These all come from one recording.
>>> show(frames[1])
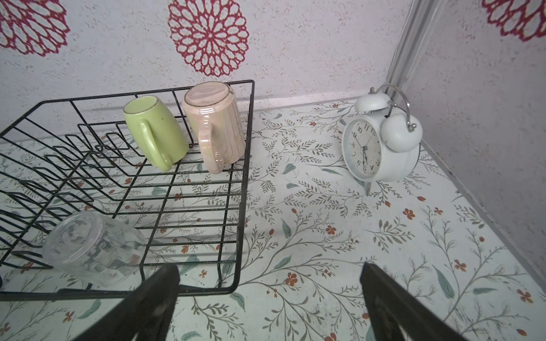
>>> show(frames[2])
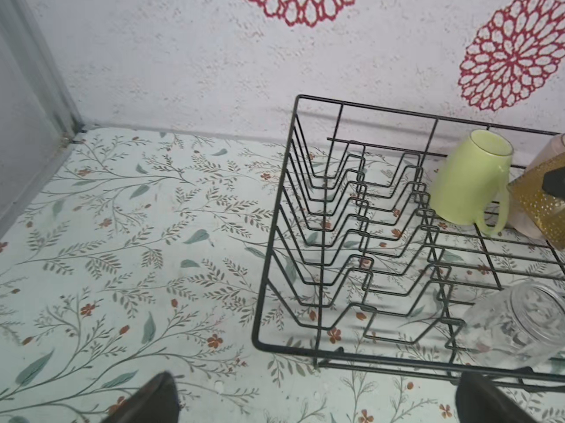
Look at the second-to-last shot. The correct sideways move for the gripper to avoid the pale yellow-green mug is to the right.
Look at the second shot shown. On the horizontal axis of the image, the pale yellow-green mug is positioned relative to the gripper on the right.
